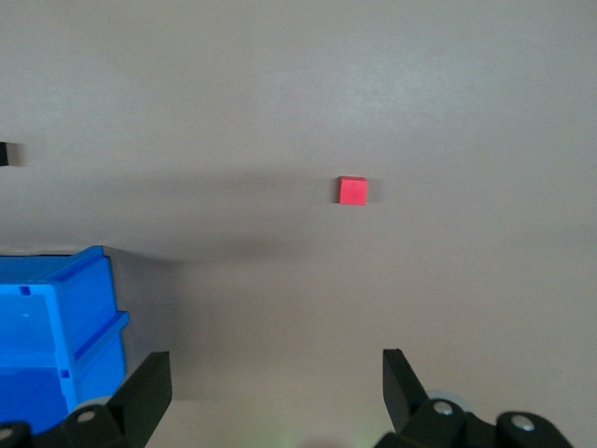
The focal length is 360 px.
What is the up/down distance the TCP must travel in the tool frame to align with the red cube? 7.3 centimetres up
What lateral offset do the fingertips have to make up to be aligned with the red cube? 8.6 centimetres to the right
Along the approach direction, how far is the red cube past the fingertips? 34.6 centimetres
